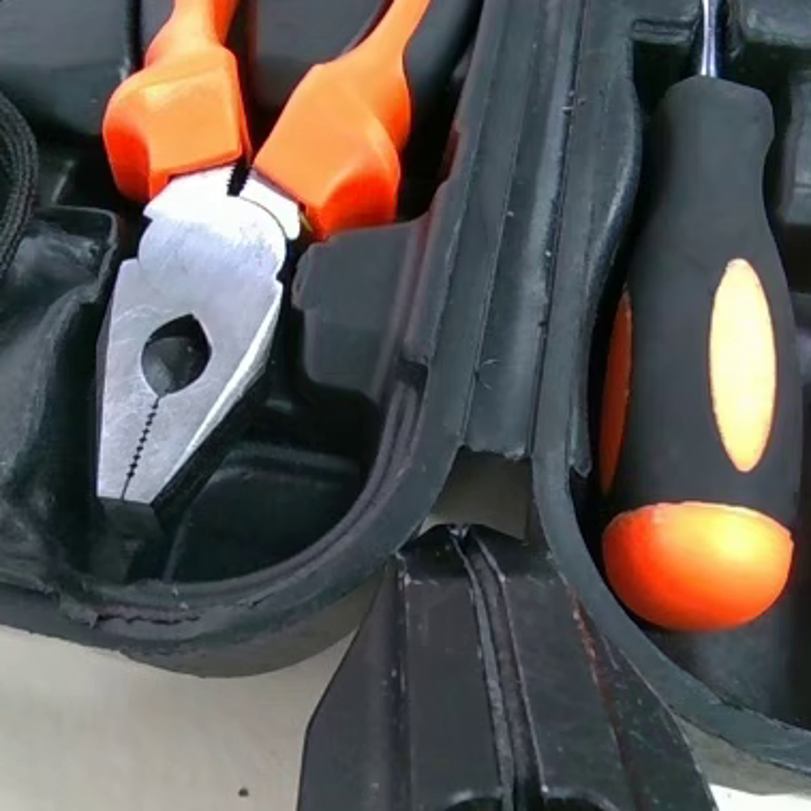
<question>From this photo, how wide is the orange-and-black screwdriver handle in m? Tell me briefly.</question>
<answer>About 0.023 metres, judging by the image.</answer>
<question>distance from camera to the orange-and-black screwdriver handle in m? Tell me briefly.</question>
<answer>0.105 metres, roughly.</answer>
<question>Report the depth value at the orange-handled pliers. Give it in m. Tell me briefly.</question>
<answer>About 0.109 metres from the camera.</answer>
